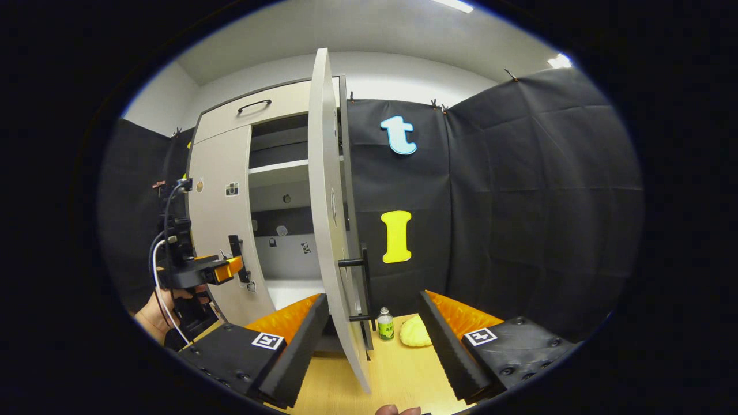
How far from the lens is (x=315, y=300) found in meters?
0.13

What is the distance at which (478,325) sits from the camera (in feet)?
0.22

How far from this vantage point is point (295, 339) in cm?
6.5

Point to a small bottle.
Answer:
(385, 324)

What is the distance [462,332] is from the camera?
0.07m

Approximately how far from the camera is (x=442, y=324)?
80 mm

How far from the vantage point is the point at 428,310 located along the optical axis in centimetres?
10.9

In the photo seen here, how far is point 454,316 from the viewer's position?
86 millimetres
